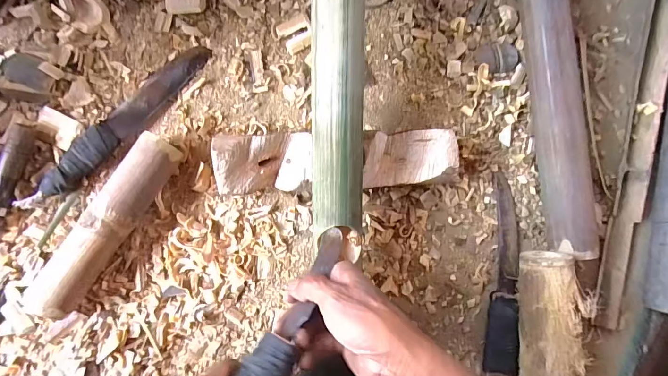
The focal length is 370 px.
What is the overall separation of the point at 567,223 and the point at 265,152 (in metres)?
0.397

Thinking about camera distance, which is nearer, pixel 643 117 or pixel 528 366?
pixel 528 366

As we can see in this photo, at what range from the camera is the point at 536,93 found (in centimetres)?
50.6

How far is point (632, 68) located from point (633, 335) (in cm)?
38.9

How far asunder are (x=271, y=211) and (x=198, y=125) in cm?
14.6

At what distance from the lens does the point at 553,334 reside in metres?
0.444

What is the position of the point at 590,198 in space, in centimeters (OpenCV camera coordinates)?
(32.8, 1.3, 47.2)

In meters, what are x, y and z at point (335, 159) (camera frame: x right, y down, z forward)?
(0.002, -0.030, 0.405)

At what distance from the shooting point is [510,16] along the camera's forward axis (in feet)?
1.741

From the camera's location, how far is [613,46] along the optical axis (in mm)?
555

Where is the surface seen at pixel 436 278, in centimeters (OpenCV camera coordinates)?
(14.1, 12.5, 51.0)

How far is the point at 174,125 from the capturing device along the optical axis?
483 mm

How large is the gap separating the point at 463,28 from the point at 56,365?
2.220 ft

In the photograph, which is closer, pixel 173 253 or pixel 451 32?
pixel 173 253

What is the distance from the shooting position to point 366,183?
0.477 metres

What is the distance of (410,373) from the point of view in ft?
0.929

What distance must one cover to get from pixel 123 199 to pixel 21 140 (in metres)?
0.144

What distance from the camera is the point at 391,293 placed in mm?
501

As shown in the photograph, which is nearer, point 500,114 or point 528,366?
point 528,366

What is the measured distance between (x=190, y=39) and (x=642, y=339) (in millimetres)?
759

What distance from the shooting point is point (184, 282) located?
0.462 meters
